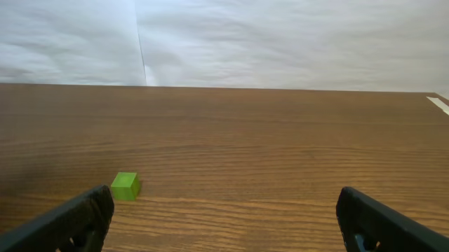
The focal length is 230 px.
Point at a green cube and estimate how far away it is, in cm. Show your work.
Location: (125, 186)
Endpoints: (111, 186), (139, 186)
Size in pixels = 139 - 111 = 28 px
Physical size ≈ 3.7 cm
Depth = focal length · physical size / size in pixels = 230 · 3.7 / 28 = 30.4 cm
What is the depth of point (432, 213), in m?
0.301
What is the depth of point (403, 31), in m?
0.547
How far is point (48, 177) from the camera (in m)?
0.345
